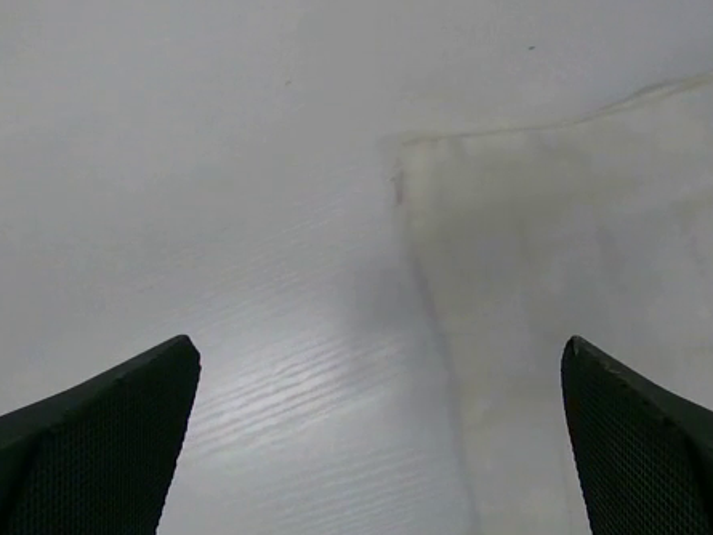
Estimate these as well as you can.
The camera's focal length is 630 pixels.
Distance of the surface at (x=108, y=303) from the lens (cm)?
31.7 cm

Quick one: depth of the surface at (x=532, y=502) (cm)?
28.6 cm

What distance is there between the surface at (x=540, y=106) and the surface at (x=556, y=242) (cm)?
6.4 cm

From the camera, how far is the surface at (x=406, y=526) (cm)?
29.4 cm

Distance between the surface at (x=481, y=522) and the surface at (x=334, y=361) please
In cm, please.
10.3 cm

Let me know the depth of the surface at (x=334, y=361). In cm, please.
30.1 cm

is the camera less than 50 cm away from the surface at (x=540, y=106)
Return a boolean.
True

